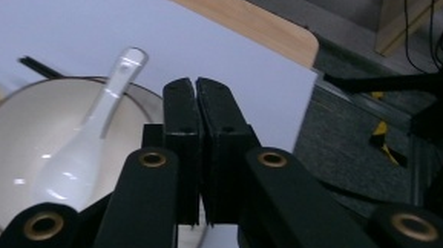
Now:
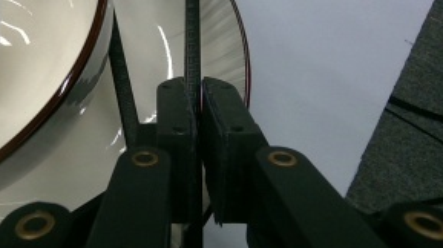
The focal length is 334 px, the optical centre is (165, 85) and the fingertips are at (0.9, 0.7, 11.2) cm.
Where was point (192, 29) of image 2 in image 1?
[183, 155]
